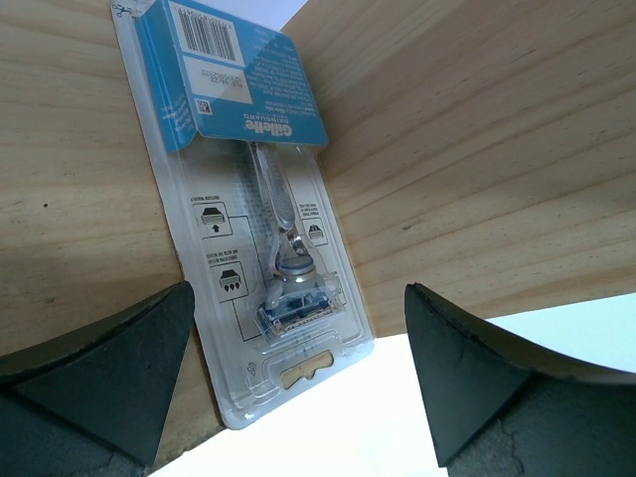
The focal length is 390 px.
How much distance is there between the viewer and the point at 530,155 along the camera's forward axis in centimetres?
16.4

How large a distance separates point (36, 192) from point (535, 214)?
0.629ft

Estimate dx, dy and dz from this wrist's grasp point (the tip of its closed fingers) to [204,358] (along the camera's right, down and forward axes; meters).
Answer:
(-0.039, 0.028, 0.005)

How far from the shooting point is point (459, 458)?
0.315 ft

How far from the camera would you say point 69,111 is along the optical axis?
5.76 inches

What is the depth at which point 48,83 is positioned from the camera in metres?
0.144

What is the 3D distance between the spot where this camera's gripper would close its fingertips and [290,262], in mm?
37

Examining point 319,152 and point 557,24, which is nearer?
point 557,24

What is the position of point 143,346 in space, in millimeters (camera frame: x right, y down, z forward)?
(-46, 27, 103)

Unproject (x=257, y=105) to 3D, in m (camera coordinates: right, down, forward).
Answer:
(-0.028, -0.067, 0.190)

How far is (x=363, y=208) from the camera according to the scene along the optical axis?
22.5cm

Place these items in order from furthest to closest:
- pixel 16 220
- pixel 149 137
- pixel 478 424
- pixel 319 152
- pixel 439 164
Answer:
pixel 319 152, pixel 439 164, pixel 149 137, pixel 16 220, pixel 478 424

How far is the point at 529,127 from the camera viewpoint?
0.533 feet

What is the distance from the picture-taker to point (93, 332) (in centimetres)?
9.2

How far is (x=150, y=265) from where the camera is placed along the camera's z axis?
0.150m

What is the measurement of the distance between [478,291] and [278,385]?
10.4 centimetres

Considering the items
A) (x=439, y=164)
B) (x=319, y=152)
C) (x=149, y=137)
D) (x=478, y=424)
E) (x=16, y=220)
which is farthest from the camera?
(x=319, y=152)

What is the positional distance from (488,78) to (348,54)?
3.18 inches

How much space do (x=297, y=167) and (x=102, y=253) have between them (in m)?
0.116

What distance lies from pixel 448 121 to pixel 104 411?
0.176m

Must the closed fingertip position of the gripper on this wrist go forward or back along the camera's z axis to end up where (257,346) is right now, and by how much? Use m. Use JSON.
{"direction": "forward", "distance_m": 0.021}

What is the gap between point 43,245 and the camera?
0.419 feet

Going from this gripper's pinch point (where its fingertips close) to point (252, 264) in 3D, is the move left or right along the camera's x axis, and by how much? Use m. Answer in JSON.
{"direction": "left", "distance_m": 0.025}

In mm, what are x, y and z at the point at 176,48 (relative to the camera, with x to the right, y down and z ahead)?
(-60, -84, 167)

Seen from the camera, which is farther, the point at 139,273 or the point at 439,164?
the point at 439,164

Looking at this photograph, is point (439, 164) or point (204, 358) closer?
point (204, 358)

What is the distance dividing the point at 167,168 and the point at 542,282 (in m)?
0.170
